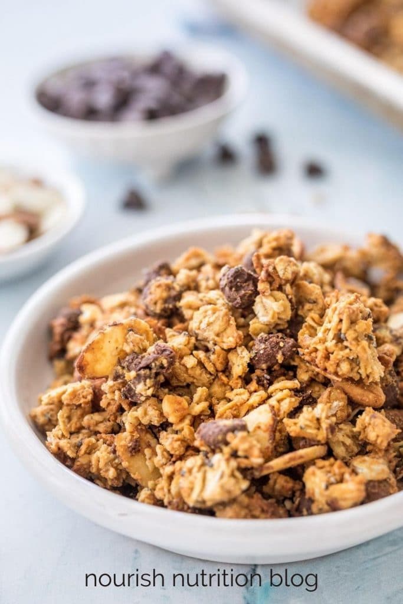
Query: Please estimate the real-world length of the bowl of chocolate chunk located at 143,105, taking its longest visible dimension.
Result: 7.6 centimetres or so.
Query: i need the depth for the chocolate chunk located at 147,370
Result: It's 24.7 centimetres away.
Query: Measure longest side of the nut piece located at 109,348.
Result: I'd say 2.1 centimetres.
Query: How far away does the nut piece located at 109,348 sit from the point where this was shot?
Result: It's roughly 25.4 centimetres from the lens.
